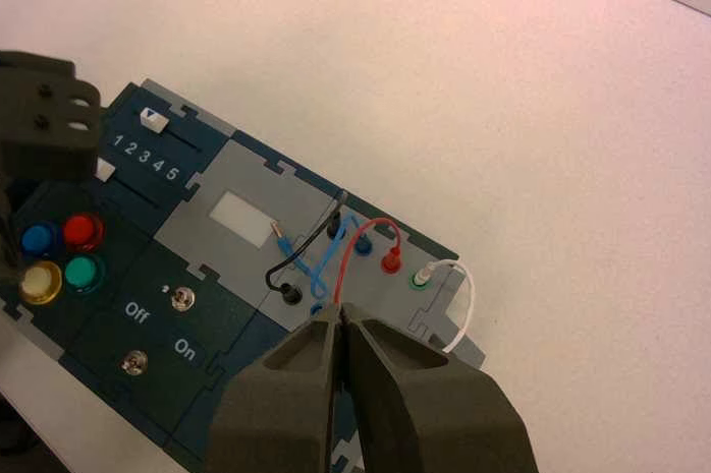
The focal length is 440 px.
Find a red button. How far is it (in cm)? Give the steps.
Location: (83, 226)
Edges: (63, 232), (103, 232)
Span in pixels = 103 - 63 = 40 px
Real span ≈ 2.8 cm
Distance from the camera = focal length × real span / span in pixels = 440 × 2.8 / 40 = 30.8 cm
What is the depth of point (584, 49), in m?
0.447
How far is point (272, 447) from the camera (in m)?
0.069
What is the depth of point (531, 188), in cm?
40.6
